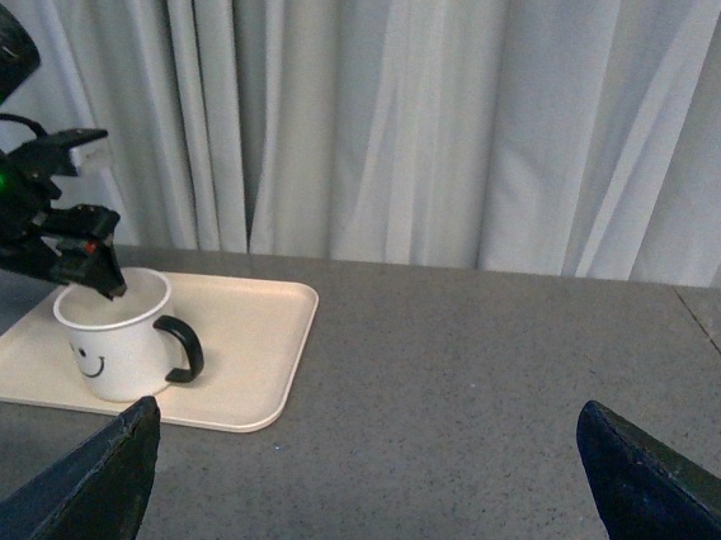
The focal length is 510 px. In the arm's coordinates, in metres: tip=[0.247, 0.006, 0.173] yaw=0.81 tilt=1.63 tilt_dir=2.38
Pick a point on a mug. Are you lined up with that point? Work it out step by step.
Mug: at (131, 346)
Where the gripper would land if lowered straight down: below the picture
Offset right in the picture: about -0.170 m
Offset up in the picture: about 0.267 m
Picture right, in the arm's axes = (cos(yaw), sin(yaw)) = (cos(0.81), sin(0.81)) = (0.689, 0.724)
Picture up, in the arm's axes = (-sin(yaw), cos(yaw)) = (-0.724, 0.689)
Move = offset right * picture right + offset up * picture up = -0.170 * (0.689, 0.724) + 0.267 * (-0.724, 0.689) = (-0.310, 0.061) m
Goal = tip + move = (0.247, 0.006) + (-0.310, 0.061) = (-0.063, 0.067) m
Length of the move = sqrt((-0.310)^2 + 0.061^2) = 0.316 m
Lined up (within 0.02 m)? 0.316 >= 0.02, so no
